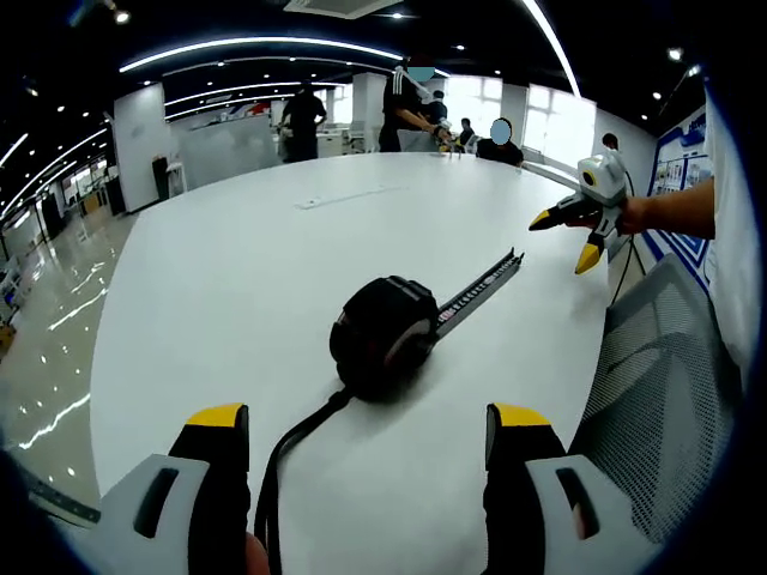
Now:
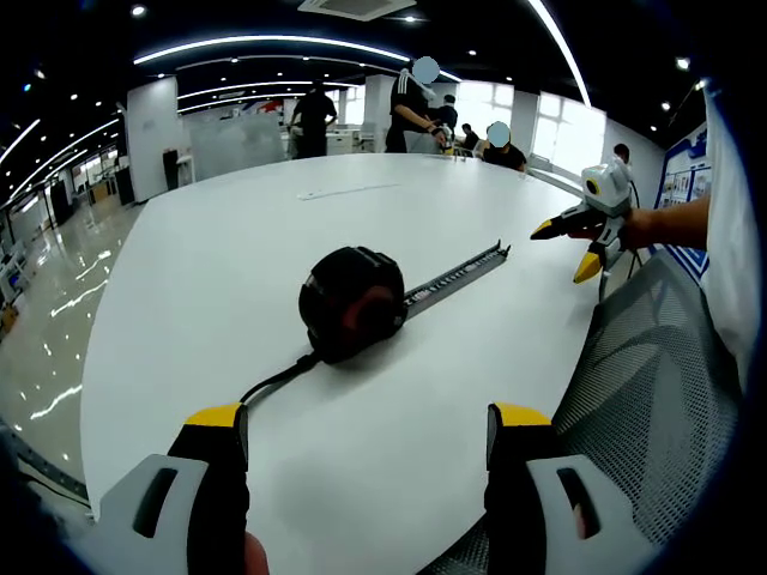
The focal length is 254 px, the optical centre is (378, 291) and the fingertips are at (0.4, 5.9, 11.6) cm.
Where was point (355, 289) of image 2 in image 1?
[394, 327]
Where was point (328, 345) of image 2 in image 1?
[364, 383]
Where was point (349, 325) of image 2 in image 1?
[388, 363]
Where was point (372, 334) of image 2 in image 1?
[406, 366]
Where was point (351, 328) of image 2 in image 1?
[390, 366]
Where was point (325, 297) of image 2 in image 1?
[362, 338]
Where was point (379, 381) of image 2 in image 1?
[416, 413]
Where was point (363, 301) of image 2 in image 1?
[402, 339]
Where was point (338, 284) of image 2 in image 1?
[375, 322]
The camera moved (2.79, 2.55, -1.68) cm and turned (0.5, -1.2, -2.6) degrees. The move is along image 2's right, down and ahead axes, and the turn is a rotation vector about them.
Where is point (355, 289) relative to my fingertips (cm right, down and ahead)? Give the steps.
Same point in image 1: (394, 327)
Lens distortion: small
Corrected for the turn = (394, 327) rotated by (-0.5, 1.2, 2.6) degrees = (398, 330)
Disparity in x = 398 - 355 = 43 px
Pixels from centre = 398 - 378 = 20 px
Depth = (focal length * move right - pixels from centre * move ahead) / disparity = (254 * 2.79 - 20 * (-1.68)) / 43 = (708.66 - (-33.6)) / 43 = 742.26 / 43 = 17.3 cm
Right of the camera = (x - centre x) * depth / focal length = (355 - 378) * 17.3 / 254 = -1.6 cm
Down from the camera = (y - centre y) * depth / focal length = (289 - 291) * 17.3 / 254 = -0.1 cm
Offset = (right, down, depth) - fingertips = (-1.6, -0.1, 17.3) - (0.4, 5.9, 11.6) = (-2.0, -6.0, 5.7) cm
Between the fingers? no
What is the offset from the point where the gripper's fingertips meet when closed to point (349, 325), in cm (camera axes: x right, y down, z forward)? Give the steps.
Same point in image 1: (388, 363)
Lens distortion: small
Corrected for the turn = (388, 363) rotated by (-0.5, 1.2, 2.6) degrees = (390, 366)
Disparity in x = 390 - 349 = 41 px
Pixels from centre = 390 - 378 = 12 px
Depth = (focal length * move right - pixels from centre * move ahead) / disparity = (254 * 2.79 - 12 * (-1.68)) / 41 = (708.66 - (-20.16)) / 41 = 728.82 / 41 = 17.8 cm
Right of the camera = (x - centre x) * depth / focal length = (349 - 378) * 17.8 / 254 = -2.0 cm
Down from the camera = (y - centre y) * depth / focal length = (325 - 291) * 17.8 / 254 = 2.4 cm
Offset = (right, down, depth) - fingertips = (-2.0, 2.4, 17.8) - (0.4, 5.9, 11.6) = (-2.4, -3.5, 6.2) cm
Between the fingers? no
